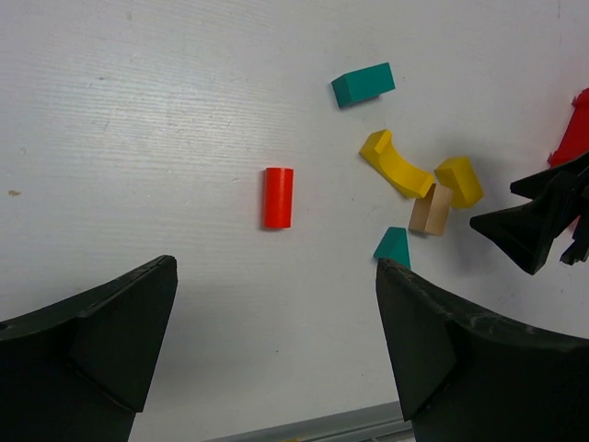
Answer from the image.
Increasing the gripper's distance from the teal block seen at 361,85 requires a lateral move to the left.
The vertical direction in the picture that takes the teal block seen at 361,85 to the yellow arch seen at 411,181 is down.
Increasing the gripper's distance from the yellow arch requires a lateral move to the left.
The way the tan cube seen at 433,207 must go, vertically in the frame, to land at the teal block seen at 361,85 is up.
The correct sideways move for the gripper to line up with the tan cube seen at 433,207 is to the right.
